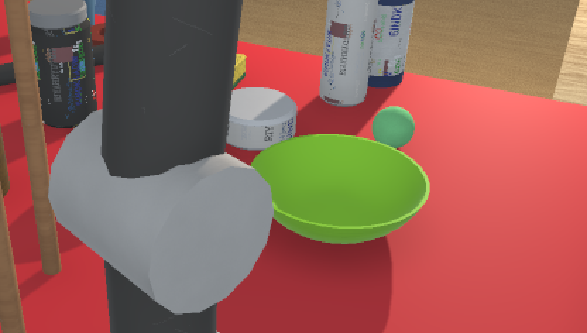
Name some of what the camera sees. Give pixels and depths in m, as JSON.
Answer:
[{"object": "can", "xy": [260, 119], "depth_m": 0.806}, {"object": "jar", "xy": [64, 59], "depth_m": 0.794}, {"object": "ball", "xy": [392, 127], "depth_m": 0.814}, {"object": "bottle", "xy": [391, 10], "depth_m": 0.916}]

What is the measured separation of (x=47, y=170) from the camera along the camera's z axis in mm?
581

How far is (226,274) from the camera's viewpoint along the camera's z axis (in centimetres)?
42.3

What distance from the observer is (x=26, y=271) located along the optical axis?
2.061ft

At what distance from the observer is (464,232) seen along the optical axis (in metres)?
0.72

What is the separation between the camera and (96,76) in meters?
0.95

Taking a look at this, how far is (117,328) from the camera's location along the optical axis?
1.468ft

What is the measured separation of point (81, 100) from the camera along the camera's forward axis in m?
0.83
